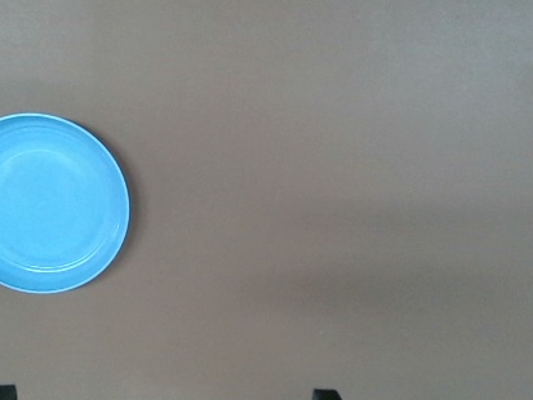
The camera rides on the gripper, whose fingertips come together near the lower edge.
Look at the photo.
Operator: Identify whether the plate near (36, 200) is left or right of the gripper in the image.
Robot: left
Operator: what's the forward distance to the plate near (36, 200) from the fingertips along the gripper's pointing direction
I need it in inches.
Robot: roughly 15.6 in
